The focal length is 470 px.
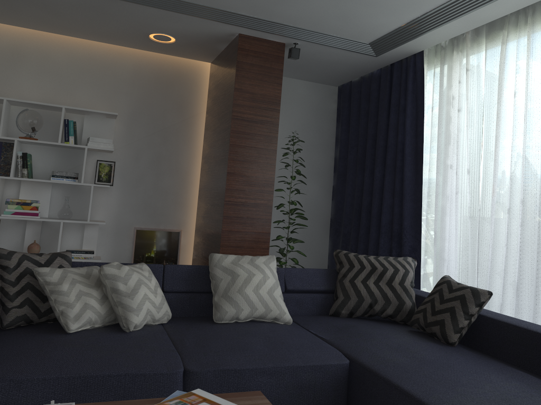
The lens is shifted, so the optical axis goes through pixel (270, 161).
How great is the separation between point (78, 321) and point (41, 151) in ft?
9.19

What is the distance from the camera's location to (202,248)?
15.1 feet

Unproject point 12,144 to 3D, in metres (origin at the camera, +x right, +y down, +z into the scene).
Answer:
(-2.38, -0.15, 4.31)

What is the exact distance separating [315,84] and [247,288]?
3.37 meters

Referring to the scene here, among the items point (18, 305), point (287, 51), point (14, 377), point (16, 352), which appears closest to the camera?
point (14, 377)

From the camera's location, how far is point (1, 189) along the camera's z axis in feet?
14.3

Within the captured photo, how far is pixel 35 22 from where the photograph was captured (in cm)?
435

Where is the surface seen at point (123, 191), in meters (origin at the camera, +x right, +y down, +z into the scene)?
(-1.53, 0.32, 4.87)

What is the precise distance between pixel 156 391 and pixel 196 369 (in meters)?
0.18

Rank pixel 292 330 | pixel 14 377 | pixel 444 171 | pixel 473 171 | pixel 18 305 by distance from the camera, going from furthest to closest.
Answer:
1. pixel 444 171
2. pixel 473 171
3. pixel 292 330
4. pixel 18 305
5. pixel 14 377

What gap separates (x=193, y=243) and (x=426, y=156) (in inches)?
102

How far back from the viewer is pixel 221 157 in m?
4.31

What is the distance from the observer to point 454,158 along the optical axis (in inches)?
154

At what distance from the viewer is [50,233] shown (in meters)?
4.59

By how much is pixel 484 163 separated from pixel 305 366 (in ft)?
7.35

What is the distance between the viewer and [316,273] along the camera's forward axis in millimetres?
3327

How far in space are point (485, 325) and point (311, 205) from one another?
300cm

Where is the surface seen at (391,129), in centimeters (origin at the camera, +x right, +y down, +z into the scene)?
(119, -31, 460)

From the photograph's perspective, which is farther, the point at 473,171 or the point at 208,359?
the point at 473,171

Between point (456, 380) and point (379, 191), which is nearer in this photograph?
point (456, 380)

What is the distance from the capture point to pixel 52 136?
4.65 metres

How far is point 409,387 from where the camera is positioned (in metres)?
1.97

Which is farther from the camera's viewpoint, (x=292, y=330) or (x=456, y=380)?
(x=292, y=330)
